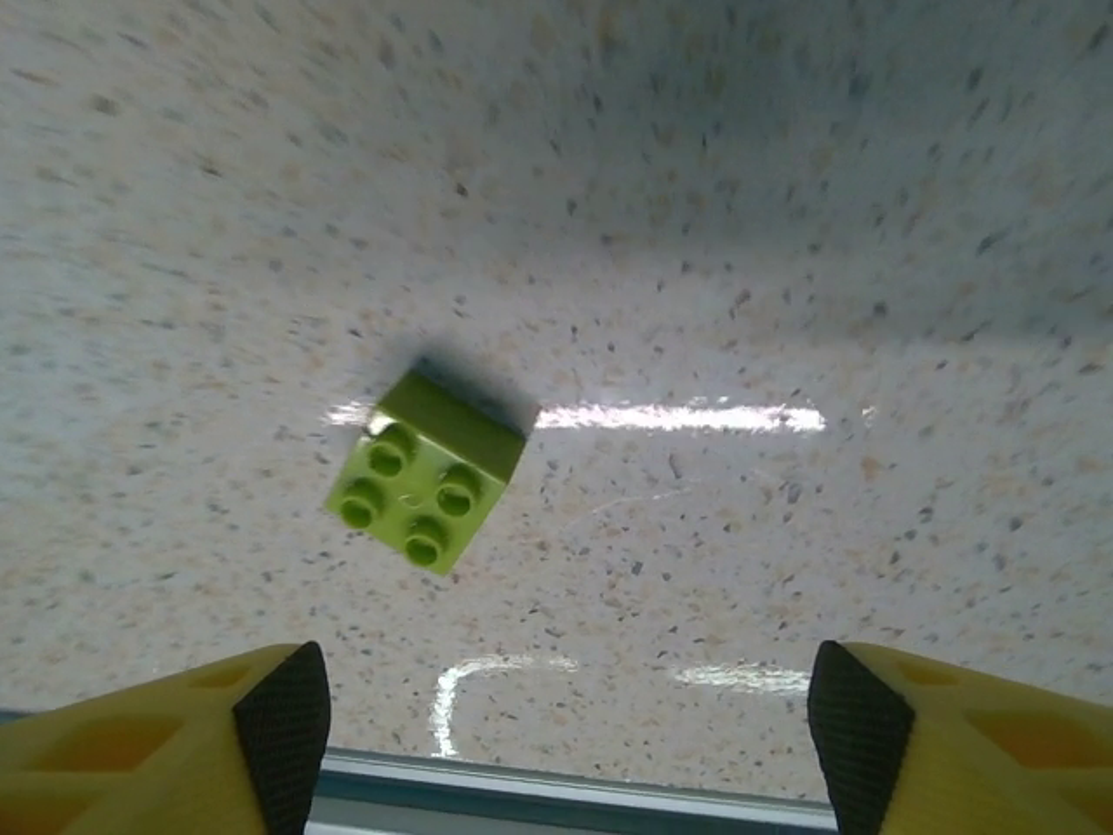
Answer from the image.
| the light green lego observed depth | 14.1 cm |
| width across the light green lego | 3.0 cm |
